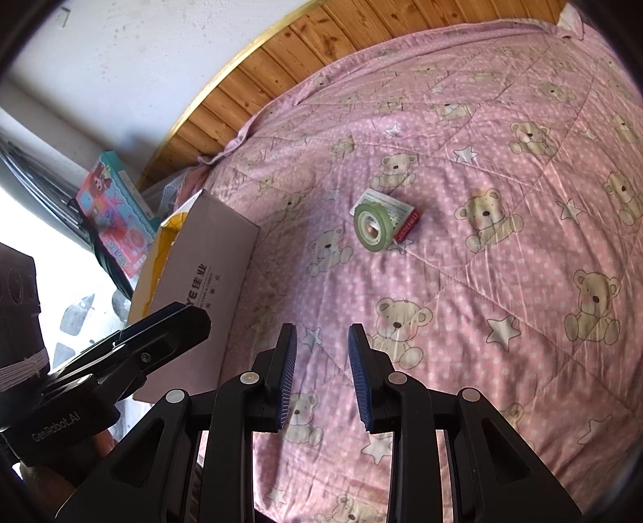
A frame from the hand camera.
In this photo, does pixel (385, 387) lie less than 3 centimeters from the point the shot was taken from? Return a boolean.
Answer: False
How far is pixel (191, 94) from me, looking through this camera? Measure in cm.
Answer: 55.2 centimeters.
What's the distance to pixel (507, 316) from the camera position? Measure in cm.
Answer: 14.3 centimeters.
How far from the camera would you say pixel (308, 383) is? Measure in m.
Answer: 0.227 meters.
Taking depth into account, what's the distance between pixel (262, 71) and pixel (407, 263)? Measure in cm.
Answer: 61.9 centimeters.
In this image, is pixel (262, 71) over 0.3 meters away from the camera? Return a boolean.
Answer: True
